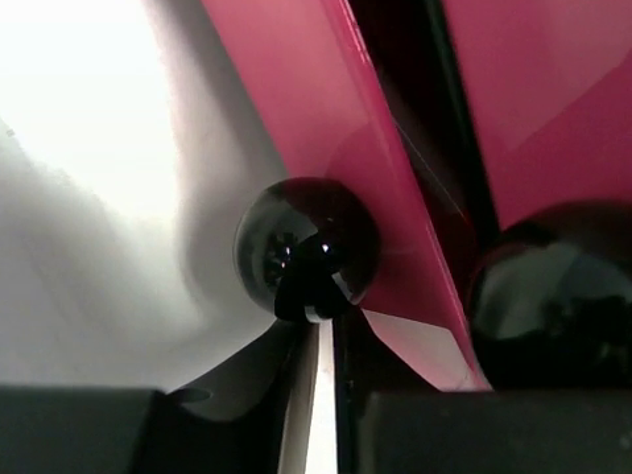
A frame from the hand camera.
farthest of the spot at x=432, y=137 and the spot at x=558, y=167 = The spot at x=432, y=137.
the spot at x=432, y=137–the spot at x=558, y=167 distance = 2.8 centimeters.
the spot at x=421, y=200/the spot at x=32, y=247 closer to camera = The spot at x=421, y=200.
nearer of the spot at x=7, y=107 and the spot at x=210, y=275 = The spot at x=7, y=107.
